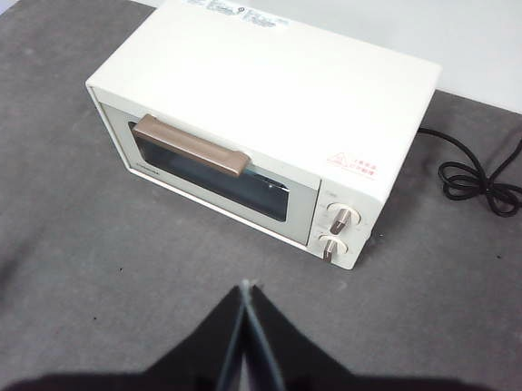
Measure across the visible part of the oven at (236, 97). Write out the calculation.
Actual size: about 35.4 cm
Edge pixels: (120, 45), (398, 171)
Size in the image = sqrt((398 - 120)^2 + (171 - 45)^2) = 305 px
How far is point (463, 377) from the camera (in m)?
0.495
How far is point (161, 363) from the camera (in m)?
0.082
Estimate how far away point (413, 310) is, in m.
0.537
